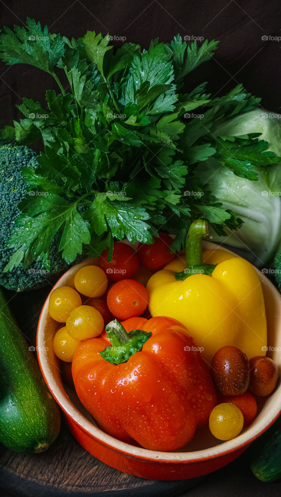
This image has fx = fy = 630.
Prompt: i need the depth for the yellow bell pepper seen at 212,298
(in mm)
Response: About 418 mm.

Prompt: how far away is the yellow cherry tomato seen at 85,323 from the brown cherry tomato seen at 230,371
(in mm)
Response: About 98 mm.

Prompt: What's the depth to the red cherry tomato seen at 127,299? (in mm)
Response: About 422 mm.

Prompt: If you stretched a string from the orange bell pepper seen at 145,382 straight to the yellow bell pepper seen at 212,298, how long would it be? (in mm)
Response: About 80 mm.

Prompt: What's the camera's distance to the orange bell pepper seen at 145,382? (in mm)
Response: About 370 mm.

Prompt: How far does the camera sit from the yellow cherry tomato seen at 85,323? (in mm)
Response: About 409 mm.

